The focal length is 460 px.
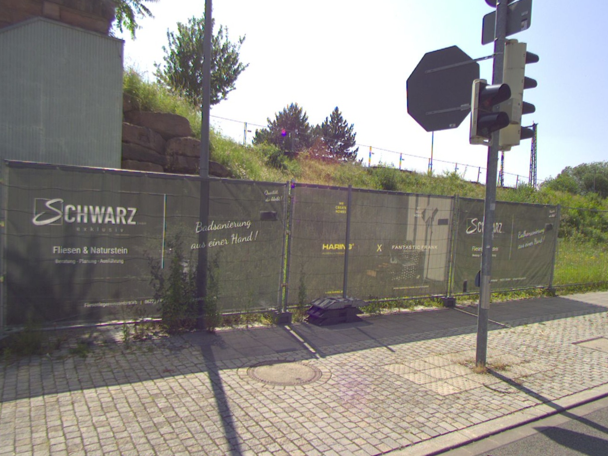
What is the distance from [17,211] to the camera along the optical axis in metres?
4.95

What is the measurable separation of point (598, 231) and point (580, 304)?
2519 cm

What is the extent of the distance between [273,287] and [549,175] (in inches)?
3275

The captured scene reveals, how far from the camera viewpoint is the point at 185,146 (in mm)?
11139

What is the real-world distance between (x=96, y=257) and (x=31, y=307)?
32.7 inches

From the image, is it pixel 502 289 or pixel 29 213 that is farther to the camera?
pixel 502 289

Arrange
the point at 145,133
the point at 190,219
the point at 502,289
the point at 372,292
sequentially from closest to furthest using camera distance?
the point at 190,219, the point at 372,292, the point at 502,289, the point at 145,133

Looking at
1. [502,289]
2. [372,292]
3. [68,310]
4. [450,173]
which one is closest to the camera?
[68,310]

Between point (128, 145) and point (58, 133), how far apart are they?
161cm

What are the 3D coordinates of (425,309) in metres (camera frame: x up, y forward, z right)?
(-1.35, 7.91, 2.08)

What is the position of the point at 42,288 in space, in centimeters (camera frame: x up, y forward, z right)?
(-65, 511, -290)

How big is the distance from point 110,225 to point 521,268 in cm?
814

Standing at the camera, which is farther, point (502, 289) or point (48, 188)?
point (502, 289)

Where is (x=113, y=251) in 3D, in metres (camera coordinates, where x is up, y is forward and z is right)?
(-0.26, 5.44, -2.25)

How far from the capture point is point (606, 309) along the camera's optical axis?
8.73 m

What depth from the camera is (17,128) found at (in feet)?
26.7

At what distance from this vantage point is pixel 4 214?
4.90 meters

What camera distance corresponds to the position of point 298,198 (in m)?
6.71

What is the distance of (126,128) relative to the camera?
1023cm

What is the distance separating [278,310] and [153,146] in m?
5.91

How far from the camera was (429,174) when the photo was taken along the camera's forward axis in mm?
37758

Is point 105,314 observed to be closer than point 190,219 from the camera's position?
Yes

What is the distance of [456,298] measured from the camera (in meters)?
8.55
